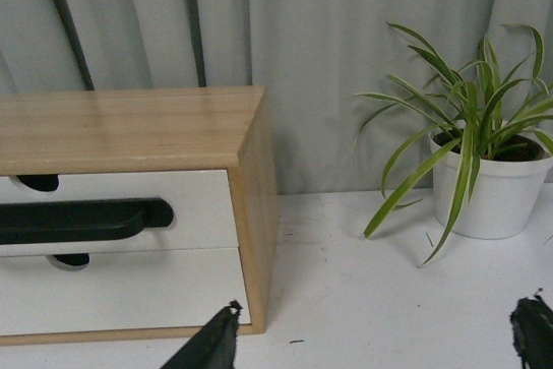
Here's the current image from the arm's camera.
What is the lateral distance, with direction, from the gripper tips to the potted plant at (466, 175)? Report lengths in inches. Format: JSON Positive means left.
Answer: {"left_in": -6.4}
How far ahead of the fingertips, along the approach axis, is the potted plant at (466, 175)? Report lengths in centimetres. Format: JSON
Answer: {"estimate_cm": 38.0}
